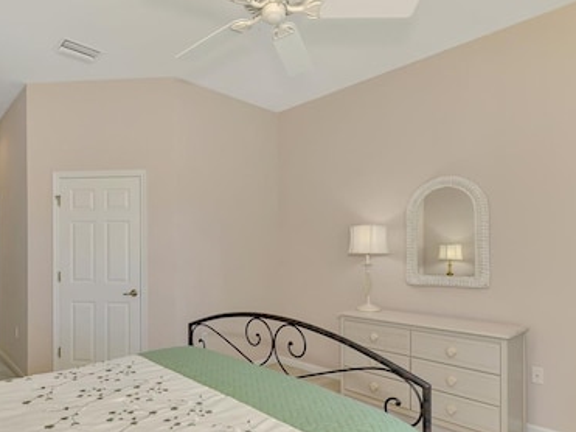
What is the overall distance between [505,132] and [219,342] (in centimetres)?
301

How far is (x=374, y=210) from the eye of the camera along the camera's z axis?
4.13 meters

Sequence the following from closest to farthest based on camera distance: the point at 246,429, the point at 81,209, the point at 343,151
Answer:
the point at 246,429, the point at 81,209, the point at 343,151

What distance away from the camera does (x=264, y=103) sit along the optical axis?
474cm

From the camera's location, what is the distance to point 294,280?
15.2 feet

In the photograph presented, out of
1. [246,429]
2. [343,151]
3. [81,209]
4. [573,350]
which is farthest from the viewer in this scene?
[343,151]

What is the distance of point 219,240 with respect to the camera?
4247 mm

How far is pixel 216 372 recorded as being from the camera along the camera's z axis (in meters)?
1.94

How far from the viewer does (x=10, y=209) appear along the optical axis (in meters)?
4.11

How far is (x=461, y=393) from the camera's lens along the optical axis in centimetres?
301

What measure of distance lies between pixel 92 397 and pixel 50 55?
2.88 metres

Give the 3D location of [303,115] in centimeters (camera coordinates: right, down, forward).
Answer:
(11, -107, 475)

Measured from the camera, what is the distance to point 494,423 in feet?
9.41

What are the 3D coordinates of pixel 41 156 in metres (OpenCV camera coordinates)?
(-2.35, -0.58, 3.65)

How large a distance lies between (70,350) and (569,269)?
13.2 ft

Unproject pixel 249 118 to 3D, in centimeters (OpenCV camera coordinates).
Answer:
(-47, -105, 468)

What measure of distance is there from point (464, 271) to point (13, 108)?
4.60 metres

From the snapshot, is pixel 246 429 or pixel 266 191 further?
pixel 266 191

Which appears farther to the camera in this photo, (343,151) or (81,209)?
(343,151)

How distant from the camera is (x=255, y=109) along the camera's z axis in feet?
15.7

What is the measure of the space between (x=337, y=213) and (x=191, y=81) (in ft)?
6.35

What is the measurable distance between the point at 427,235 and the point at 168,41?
8.58 feet

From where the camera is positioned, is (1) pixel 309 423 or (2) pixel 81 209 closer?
(1) pixel 309 423
